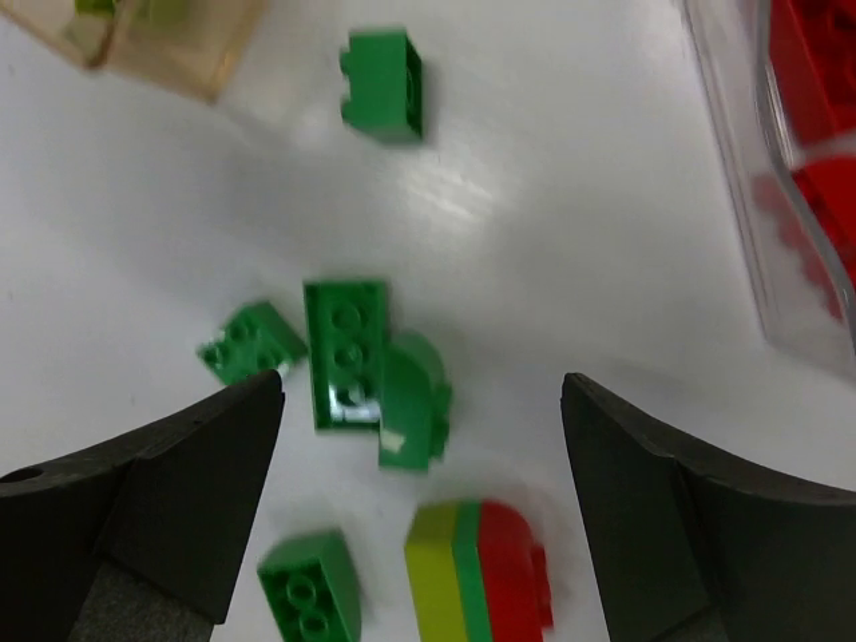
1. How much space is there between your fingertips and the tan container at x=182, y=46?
17.4 cm
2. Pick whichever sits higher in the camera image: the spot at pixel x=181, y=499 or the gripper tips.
The gripper tips
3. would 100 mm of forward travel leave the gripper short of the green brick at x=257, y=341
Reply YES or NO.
NO
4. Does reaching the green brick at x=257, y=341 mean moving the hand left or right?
Left
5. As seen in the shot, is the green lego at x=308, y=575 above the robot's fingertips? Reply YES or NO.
NO
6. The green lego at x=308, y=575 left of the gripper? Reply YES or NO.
YES
